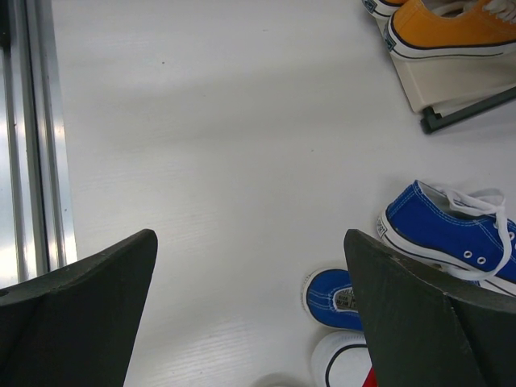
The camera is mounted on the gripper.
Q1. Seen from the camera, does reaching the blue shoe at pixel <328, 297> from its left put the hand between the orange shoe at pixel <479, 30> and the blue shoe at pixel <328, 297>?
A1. no

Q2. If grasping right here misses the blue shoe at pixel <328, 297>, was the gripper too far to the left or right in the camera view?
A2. left

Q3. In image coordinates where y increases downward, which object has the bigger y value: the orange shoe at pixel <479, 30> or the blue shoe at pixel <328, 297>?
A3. the blue shoe

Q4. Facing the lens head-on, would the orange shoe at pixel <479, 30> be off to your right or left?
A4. left

